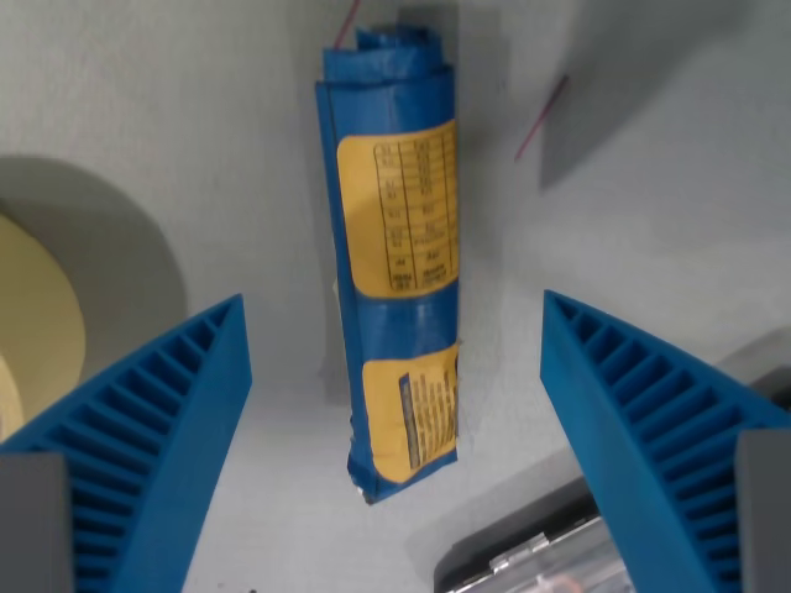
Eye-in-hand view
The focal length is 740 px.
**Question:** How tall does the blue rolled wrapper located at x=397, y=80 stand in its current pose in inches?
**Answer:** I'd say 1.2 in.

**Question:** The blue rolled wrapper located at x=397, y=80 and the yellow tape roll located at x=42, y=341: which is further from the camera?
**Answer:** The yellow tape roll is the more distant one.

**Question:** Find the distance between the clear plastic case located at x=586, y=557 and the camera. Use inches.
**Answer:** 11.3 in from the camera.

